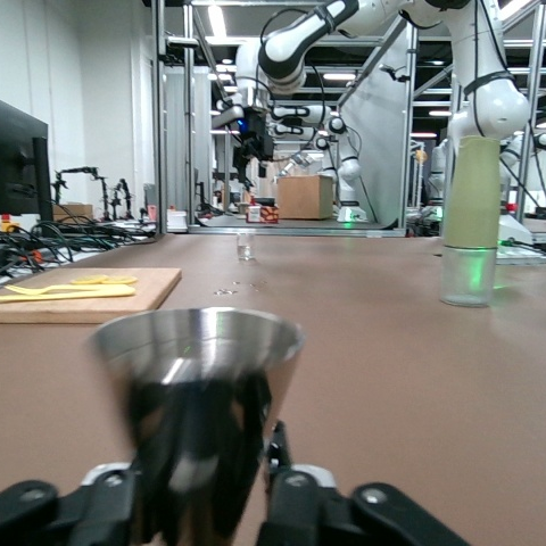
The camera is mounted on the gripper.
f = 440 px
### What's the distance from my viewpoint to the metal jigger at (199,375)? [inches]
That's 4.1 inches.

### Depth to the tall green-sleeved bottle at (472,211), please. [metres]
The camera is 0.600 metres from the tall green-sleeved bottle at (472,211).

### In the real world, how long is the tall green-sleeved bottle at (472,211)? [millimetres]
About 233 millimetres, I think.

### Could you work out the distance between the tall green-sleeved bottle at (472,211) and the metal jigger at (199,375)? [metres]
Approximately 0.603 metres.

